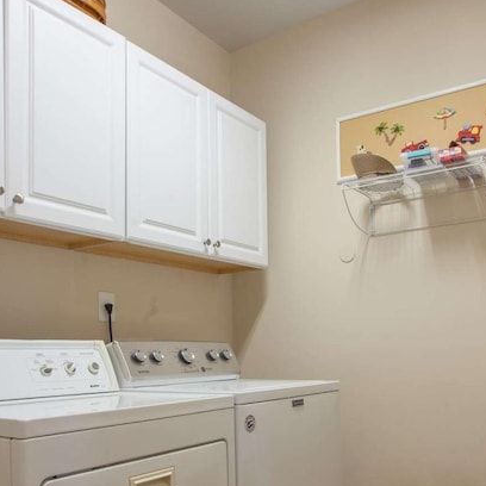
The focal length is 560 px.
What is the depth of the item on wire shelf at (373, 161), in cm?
235.5
